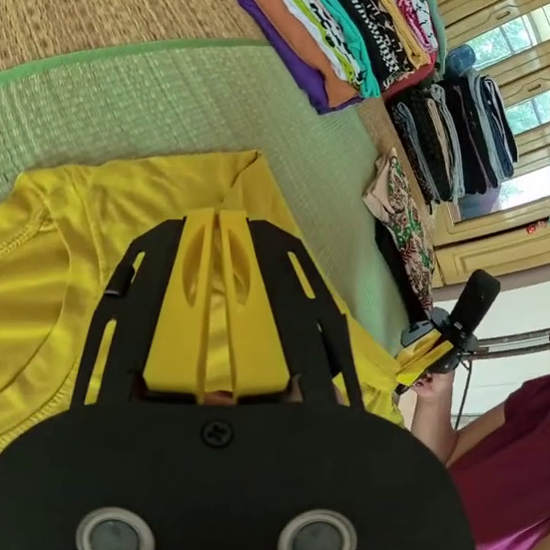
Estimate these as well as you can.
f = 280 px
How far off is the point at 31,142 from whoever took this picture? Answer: 0.17 m
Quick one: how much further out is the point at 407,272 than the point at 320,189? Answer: 0.19 m
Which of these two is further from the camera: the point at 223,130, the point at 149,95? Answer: The point at 223,130
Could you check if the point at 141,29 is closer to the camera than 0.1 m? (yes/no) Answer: No
